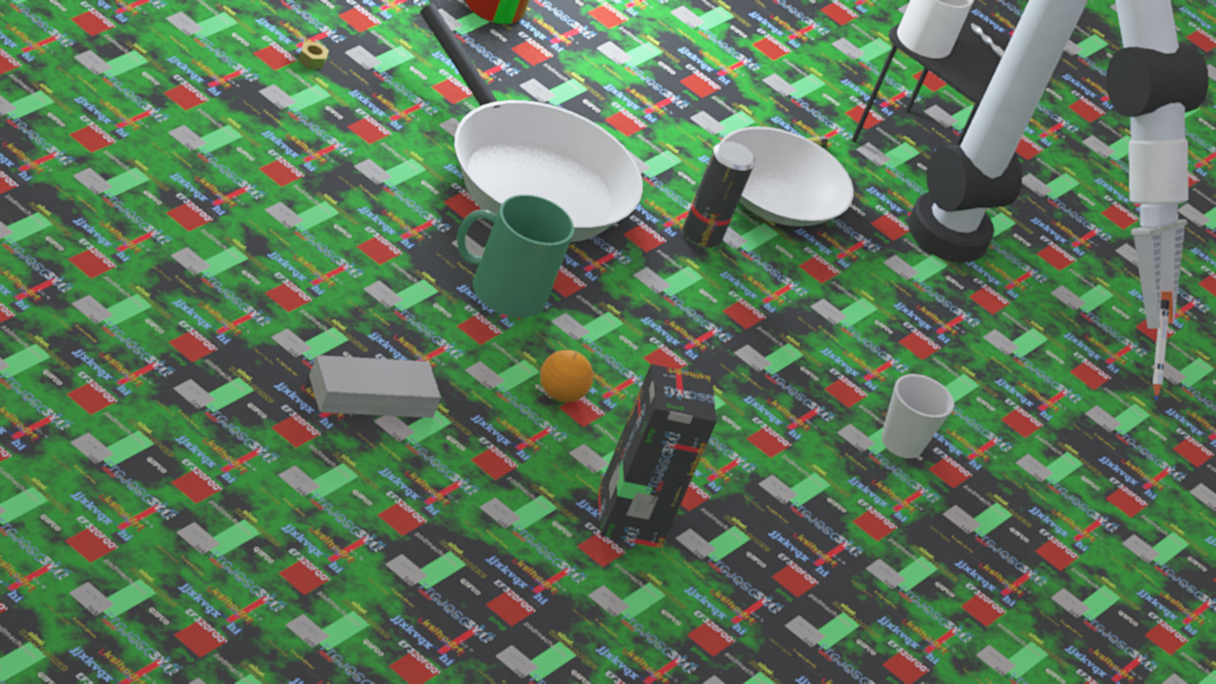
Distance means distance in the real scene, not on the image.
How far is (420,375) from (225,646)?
0.499m

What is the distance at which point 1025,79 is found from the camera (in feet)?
15.561

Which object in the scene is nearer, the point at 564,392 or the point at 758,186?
the point at 564,392

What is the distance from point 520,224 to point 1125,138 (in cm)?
106.6

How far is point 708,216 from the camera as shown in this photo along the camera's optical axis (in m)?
4.728

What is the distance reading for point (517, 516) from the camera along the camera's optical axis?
14.041 ft

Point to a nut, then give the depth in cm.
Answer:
(313, 55), 478.7 cm

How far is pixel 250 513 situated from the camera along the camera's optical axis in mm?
4151

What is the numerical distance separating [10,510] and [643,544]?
2.358 ft

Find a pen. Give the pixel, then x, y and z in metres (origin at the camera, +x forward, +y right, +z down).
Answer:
(1161,346), at (4.596, 0.660, 0.005)

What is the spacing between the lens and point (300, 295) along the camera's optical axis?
4454mm

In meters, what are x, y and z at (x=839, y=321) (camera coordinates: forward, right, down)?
(4.734, 0.284, -0.025)

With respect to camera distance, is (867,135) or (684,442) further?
(867,135)

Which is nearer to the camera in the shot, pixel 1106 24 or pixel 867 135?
pixel 867 135

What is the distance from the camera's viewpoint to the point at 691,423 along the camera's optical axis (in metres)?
4.193

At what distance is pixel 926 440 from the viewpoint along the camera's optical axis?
4555 mm

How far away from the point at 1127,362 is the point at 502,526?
3.250 feet

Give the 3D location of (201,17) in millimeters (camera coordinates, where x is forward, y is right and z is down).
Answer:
(4805, -507, -405)

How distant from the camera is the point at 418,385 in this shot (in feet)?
14.258
